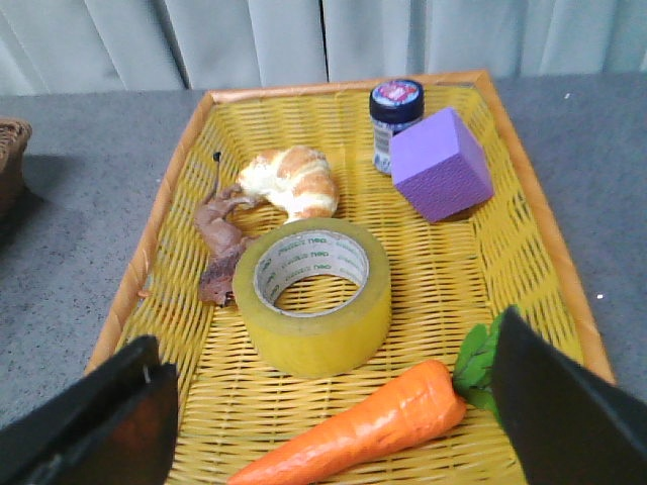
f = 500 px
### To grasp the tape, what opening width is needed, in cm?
Width-wise, the tape comes in at 10.3 cm.

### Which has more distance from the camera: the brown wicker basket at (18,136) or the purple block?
Between the purple block and the brown wicker basket at (18,136), the more distant from the lens is the brown wicker basket.

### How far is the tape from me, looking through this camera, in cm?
The camera depth at the tape is 31.5 cm.

